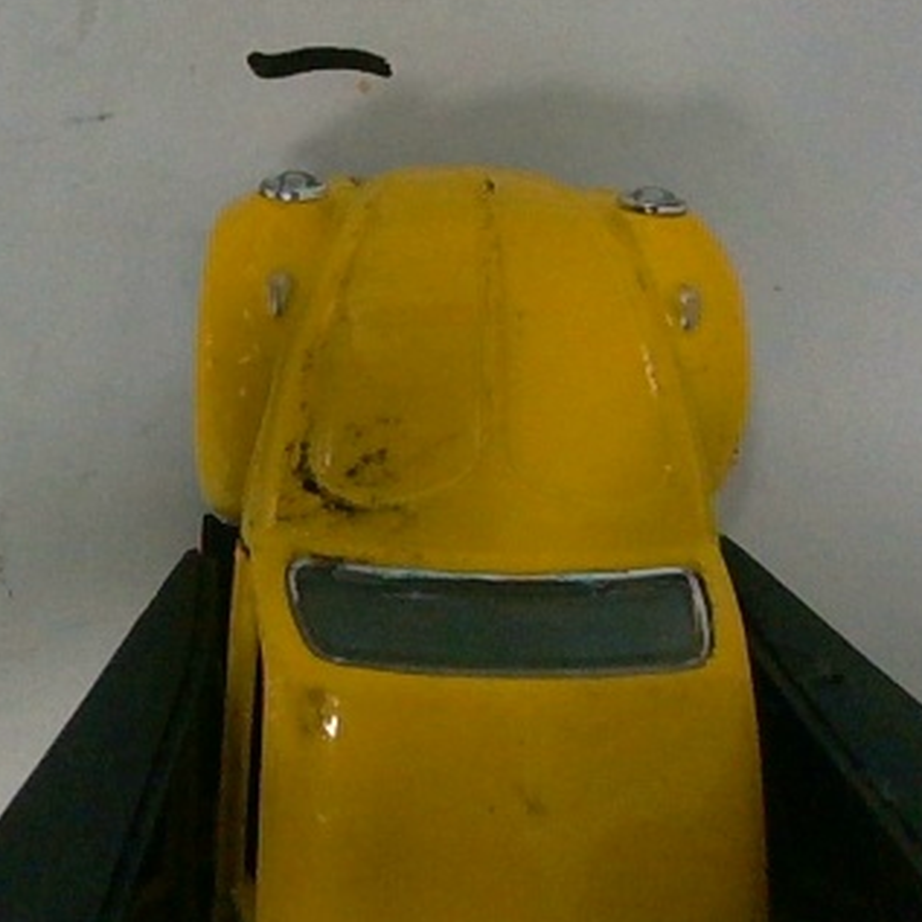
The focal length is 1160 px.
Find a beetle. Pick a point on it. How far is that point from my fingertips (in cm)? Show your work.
Where the fingertips would meet: at (400, 576), depth ≈ 10.0 cm
Beetle: at (472, 373), depth ≈ 8.5 cm
Ahead = object depth − fingertip depth = 8.5 − 10.0 = -1.5 cm
Right of the fingertips ≈ 0.4 cm
Down from the fingertips ≈ -1.8 cm
Straight-line distance = √(ahead² + right² + down²) = √((-1.5)² + 0.4² + (-1.8)²) = 2.4 cm
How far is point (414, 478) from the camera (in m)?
0.08
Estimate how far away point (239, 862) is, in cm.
7.8
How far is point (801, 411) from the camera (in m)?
0.12
